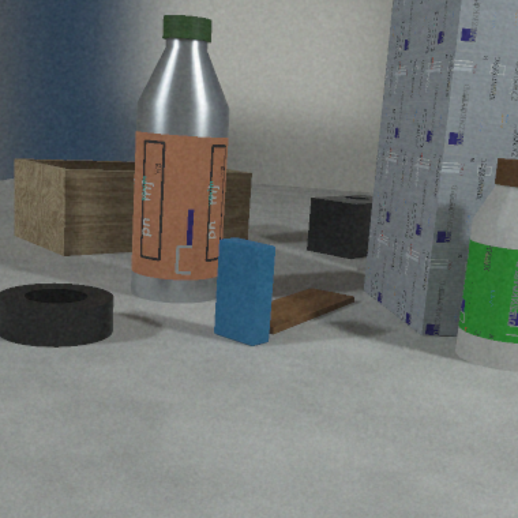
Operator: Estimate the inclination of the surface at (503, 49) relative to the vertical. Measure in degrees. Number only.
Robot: 0
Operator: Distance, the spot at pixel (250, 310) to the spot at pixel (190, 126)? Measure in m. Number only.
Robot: 0.13
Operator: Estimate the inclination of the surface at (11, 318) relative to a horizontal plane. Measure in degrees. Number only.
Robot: 90
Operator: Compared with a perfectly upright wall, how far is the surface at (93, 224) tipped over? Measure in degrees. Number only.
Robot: 0
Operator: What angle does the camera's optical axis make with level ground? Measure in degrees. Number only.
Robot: 11
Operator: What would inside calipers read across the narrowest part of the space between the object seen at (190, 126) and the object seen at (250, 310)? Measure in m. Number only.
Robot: 0.06
